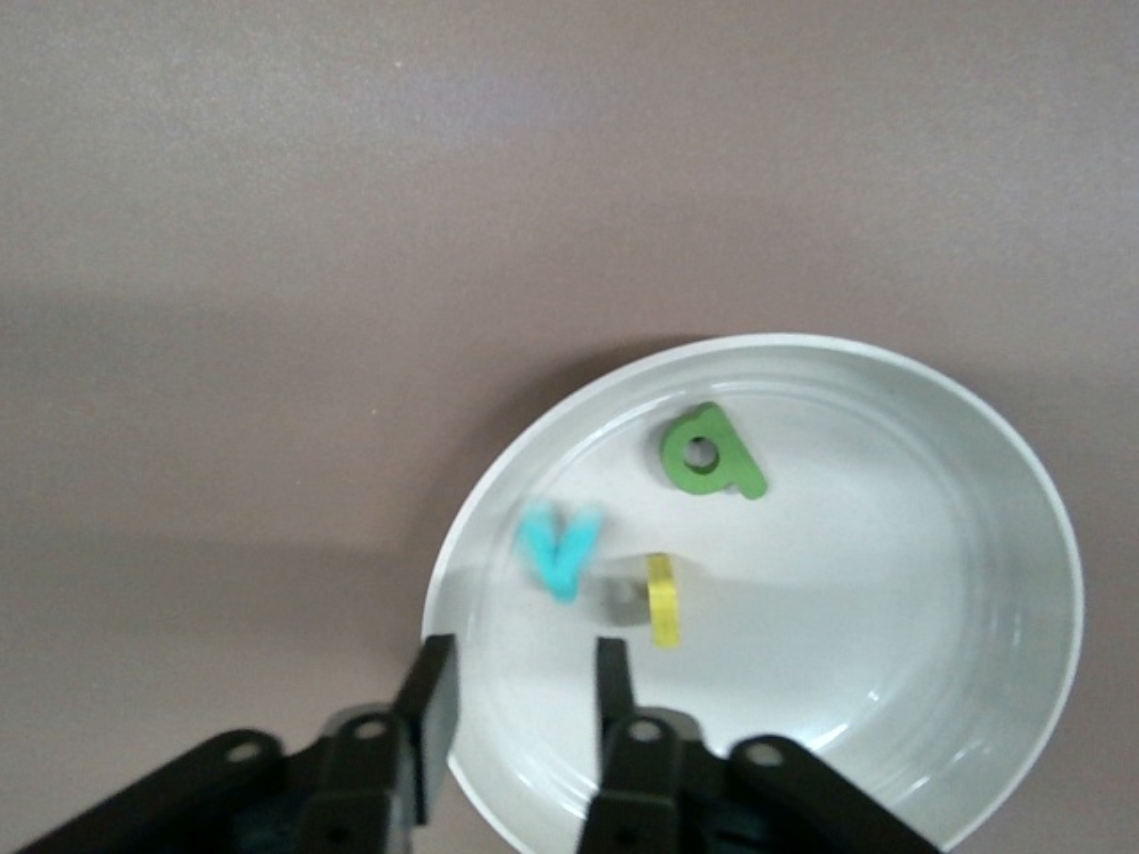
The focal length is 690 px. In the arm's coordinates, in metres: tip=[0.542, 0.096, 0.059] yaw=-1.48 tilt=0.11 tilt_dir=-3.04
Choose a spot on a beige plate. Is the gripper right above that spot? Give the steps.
Beige plate: pixel (926, 623)
Spot straight below the gripper: (537, 582)
Error right in the picture ≈ 0.128 m
Error up in the picture ≈ -0.020 m
Picture right, in the arm's axes = (cos(yaw), sin(yaw)) = (cos(-1.48), sin(-1.48)) = (0.091, -0.996)
Picture up, in the arm's axes = (-sin(yaw), cos(yaw)) = (0.996, 0.091)
Move = error right × picture right + error up × picture up = 0.128 × (0.091, -0.996) + (-0.020) × (0.996, 0.091) = (-0.008, -0.129) m
Target = tip + move = (0.542, 0.096) + (-0.008, -0.129) = (0.534, -0.033) m
Length of the move = √((-0.008)² + (-0.129)²) = 0.129 m
Lined up (within 0.02 m)? 0.129 ≥ 0.02, so no
